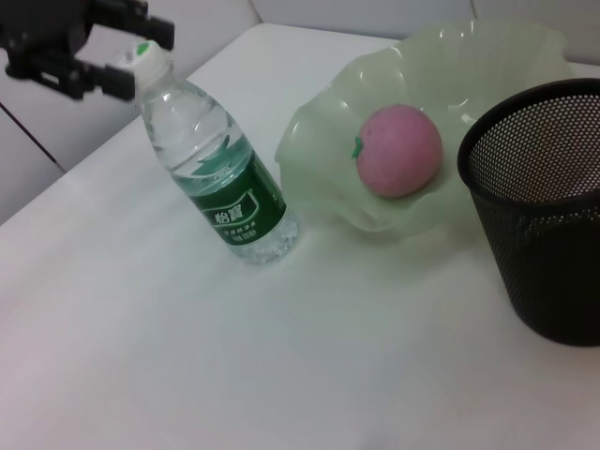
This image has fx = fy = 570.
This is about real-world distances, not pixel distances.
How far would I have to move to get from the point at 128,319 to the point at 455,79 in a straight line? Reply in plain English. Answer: 13.0in
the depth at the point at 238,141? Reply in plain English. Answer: 15.2in or so.
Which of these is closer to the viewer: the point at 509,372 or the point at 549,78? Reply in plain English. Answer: Going with the point at 509,372.
